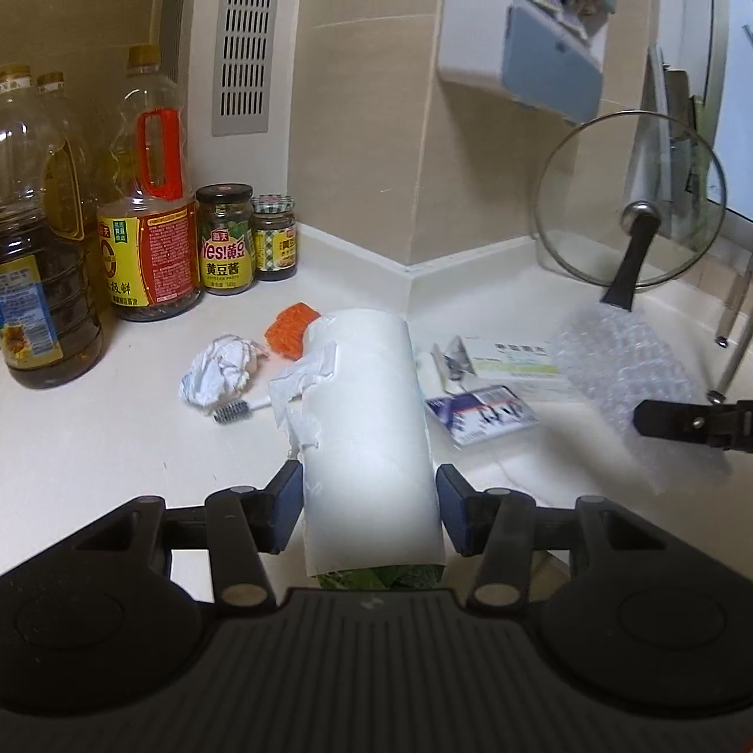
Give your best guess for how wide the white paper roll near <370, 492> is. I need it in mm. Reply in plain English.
Edge to edge, the white paper roll near <370, 492> spans 45 millimeters.
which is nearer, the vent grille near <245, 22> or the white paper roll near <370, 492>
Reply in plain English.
From the camera's viewpoint, the closer of the vent grille near <245, 22> and the white paper roll near <370, 492> is the white paper roll.
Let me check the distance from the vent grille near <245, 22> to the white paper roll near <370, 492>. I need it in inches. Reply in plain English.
The white paper roll near <370, 492> lies at a distance from the vent grille near <245, 22> of about 21.3 inches.
